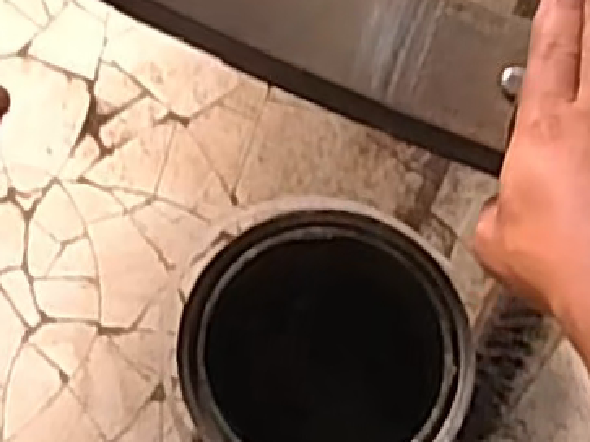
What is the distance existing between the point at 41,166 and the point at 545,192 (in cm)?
40.2

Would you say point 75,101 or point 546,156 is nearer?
point 546,156

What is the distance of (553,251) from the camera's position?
1.330 ft

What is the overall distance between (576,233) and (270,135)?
1.134 ft

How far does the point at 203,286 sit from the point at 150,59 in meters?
0.246

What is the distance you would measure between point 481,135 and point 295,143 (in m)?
0.272

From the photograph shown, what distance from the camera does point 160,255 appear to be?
69.9 cm

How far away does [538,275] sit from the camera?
406 millimetres

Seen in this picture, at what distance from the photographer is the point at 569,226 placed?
1.333 ft

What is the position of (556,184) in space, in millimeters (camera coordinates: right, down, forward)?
(103, -15, 419)

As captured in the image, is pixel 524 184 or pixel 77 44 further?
pixel 77 44

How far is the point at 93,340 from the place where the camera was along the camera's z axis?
0.688m

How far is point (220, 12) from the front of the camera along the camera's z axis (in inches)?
17.93

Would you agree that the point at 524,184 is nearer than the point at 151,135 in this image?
Yes

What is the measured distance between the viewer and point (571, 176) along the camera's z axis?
0.418 m

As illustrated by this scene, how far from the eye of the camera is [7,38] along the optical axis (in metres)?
0.736

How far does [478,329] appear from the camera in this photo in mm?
669

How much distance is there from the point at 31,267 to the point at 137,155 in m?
0.105

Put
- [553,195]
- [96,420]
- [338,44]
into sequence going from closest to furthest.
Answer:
[553,195], [338,44], [96,420]

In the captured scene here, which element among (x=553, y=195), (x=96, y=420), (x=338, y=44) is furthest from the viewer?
(x=96, y=420)

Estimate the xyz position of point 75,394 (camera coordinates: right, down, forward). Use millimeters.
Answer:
(-144, 114, 681)

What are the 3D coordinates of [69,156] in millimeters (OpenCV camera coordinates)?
(-157, -45, 714)

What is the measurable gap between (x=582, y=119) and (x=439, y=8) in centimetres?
8.2
